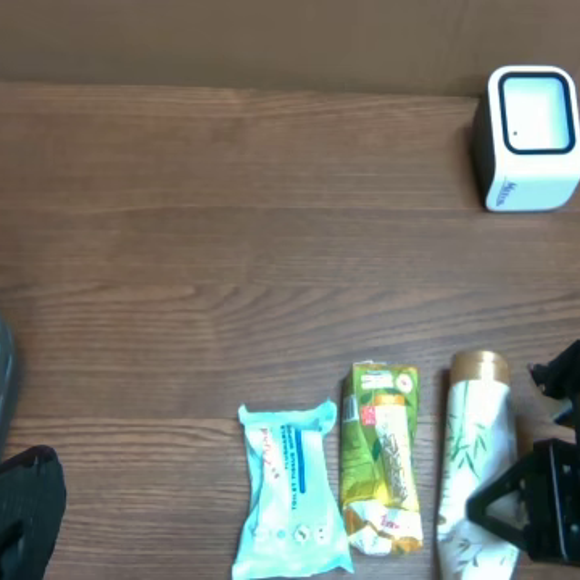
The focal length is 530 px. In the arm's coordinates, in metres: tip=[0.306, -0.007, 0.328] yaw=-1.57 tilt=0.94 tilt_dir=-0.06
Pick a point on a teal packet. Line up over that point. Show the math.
Teal packet: pixel (292, 546)
Spot straight below the gripper: (292, 540)
Offset right in the picture ~ 0.000 m
Offset up in the picture ~ -0.004 m
Picture right, in the arm's axes = (cos(yaw), sin(yaw)) = (cos(-1.57), sin(-1.57)) = (0.001, -1.000)
Picture up, in the arm's axes = (-sin(yaw), cos(yaw)) = (1.000, 0.001)
Move = offset right * picture right + offset up * picture up = 0.000 * (0.001, -1.000) + (-0.004) * (1.000, 0.001) = (-0.004, 0.000) m
Target = tip + move = (0.306, -0.007) + (-0.004, 0.000) = (0.302, -0.007) m
Length of the move = sqrt((-0.004)**2 + 0.000**2) = 0.004 m
Lined up before the move (within 0.02 m)? 0.004 < 0.02, so yes
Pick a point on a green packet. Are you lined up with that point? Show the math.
Green packet: pixel (382, 387)
Spot straight below the gripper: (292, 540)
Offset right in the picture ~ 0.064 m
Offset up in the picture ~ 0.106 m
Picture right, in the arm's axes = (cos(yaw), sin(yaw)) = (cos(-1.57), sin(-1.57)) = (0.001, -1.000)
Picture up, in the arm's axes = (-sin(yaw), cos(yaw)) = (1.000, 0.001)
Move = offset right * picture right + offset up * picture up = 0.064 * (0.001, -1.000) + 0.106 * (1.000, 0.001) = (0.106, -0.064) m
Target = tip + move = (0.306, -0.007) + (0.106, -0.064) = (0.412, -0.071) m
Length of the move = sqrt(0.106**2 + (-0.064)**2) = 0.124 m
Lined up (within 0.02 m)? 0.124 >= 0.02, so no
